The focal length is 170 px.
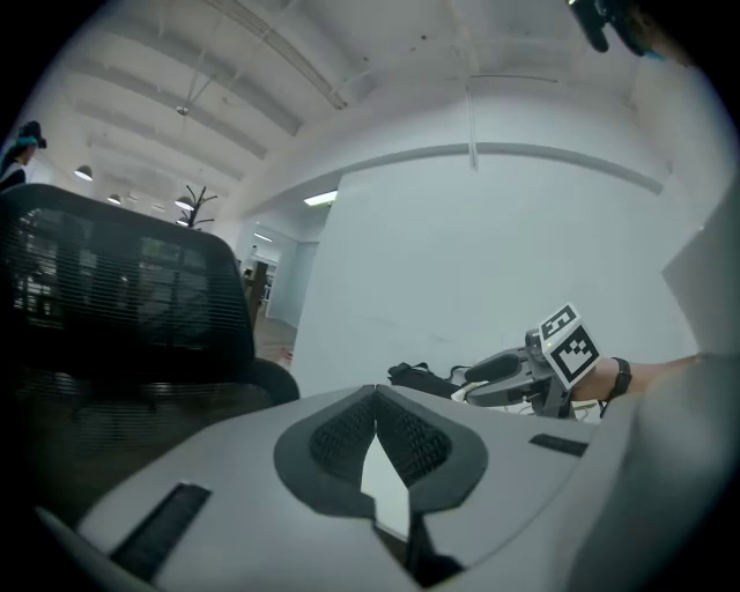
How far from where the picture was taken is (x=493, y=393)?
0.190 metres

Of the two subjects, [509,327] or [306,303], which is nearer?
[509,327]

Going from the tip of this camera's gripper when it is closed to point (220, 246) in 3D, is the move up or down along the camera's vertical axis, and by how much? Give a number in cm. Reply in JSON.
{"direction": "up", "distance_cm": 11.6}

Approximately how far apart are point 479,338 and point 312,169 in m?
2.051

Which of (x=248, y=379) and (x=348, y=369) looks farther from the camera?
(x=348, y=369)

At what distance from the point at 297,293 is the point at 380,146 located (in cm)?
398.6

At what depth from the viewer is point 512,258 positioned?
0.650 metres

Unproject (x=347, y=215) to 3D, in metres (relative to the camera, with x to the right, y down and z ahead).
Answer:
(-0.191, -0.594, 1.204)

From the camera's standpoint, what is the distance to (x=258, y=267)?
79.30 inches

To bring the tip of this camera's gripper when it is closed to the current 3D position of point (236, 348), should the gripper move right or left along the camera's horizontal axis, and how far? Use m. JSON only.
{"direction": "left", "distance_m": 0.177}

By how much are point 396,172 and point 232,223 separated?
4319 millimetres

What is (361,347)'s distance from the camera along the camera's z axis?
982 millimetres

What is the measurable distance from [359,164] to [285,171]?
1518mm

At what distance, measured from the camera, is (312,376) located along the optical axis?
1.156m

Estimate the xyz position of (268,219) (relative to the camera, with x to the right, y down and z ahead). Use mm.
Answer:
(-2627, -1951, 3801)

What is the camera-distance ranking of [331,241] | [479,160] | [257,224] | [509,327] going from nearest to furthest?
[509,327] → [479,160] → [331,241] → [257,224]

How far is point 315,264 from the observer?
1.306m

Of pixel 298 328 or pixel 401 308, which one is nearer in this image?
pixel 401 308

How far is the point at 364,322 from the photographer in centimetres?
99.7

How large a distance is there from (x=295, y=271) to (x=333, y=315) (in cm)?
398.2

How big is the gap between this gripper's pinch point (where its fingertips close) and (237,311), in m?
0.182

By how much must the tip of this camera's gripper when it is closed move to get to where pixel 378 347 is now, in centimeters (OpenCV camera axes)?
(1.9, 22.3, 81.8)

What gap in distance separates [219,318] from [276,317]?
530.3 centimetres

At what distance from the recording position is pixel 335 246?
121.3 cm

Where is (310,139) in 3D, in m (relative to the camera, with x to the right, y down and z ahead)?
(-0.845, -2.110, 1.797)

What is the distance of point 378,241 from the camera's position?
1.028 m

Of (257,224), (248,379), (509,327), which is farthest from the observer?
(257,224)
